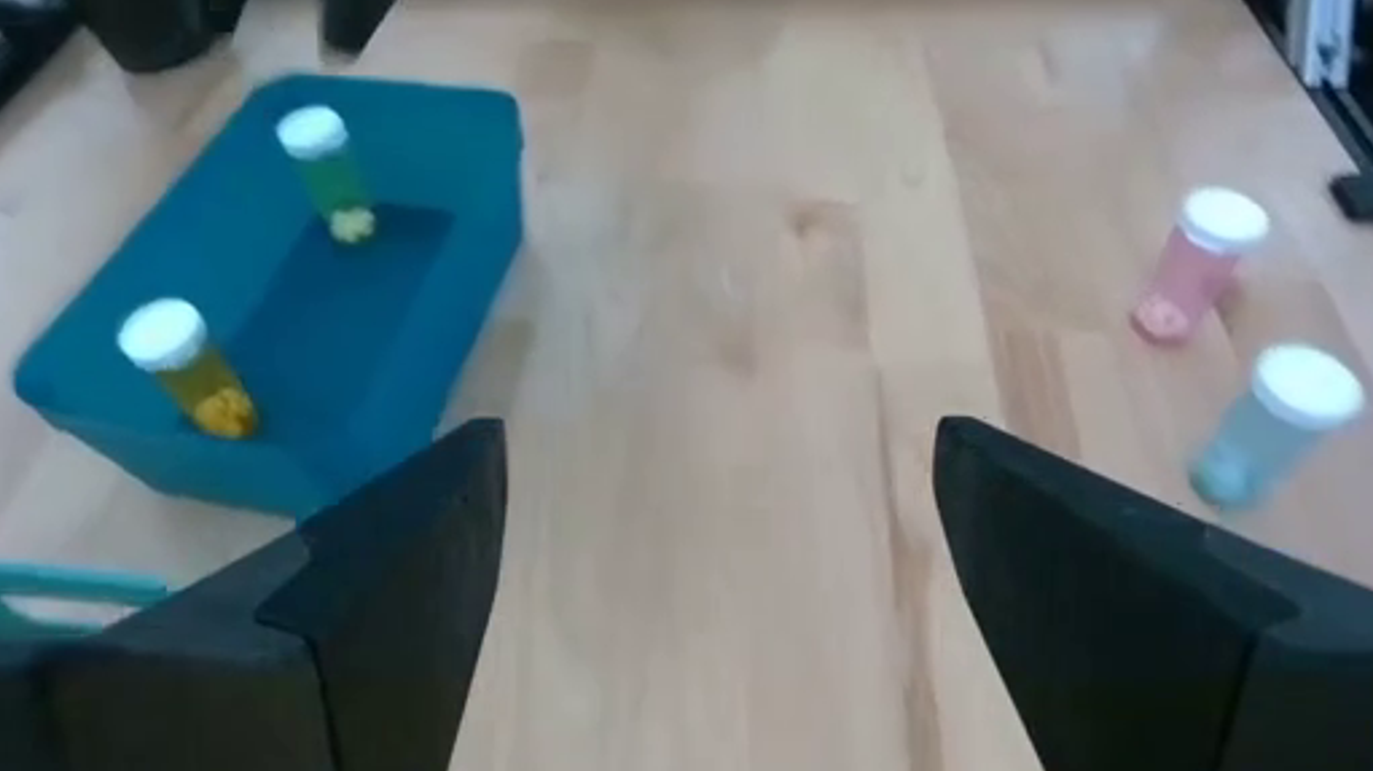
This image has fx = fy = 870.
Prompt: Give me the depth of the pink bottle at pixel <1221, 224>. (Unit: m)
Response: The camera is 0.301 m from the pink bottle at pixel <1221, 224>.

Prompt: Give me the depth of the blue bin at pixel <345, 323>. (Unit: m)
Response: The camera is 0.378 m from the blue bin at pixel <345, 323>.

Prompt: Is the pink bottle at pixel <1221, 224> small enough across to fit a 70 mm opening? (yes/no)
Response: yes

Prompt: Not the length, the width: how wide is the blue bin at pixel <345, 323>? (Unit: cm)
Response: I'd put it at 14.2 cm.

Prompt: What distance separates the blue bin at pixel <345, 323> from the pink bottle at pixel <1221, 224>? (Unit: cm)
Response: 34.2 cm

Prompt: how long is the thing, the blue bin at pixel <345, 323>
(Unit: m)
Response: Maybe 0.201 m.

